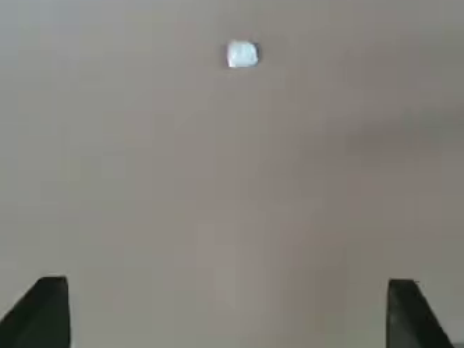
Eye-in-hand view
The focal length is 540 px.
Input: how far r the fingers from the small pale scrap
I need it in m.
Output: 0.445 m
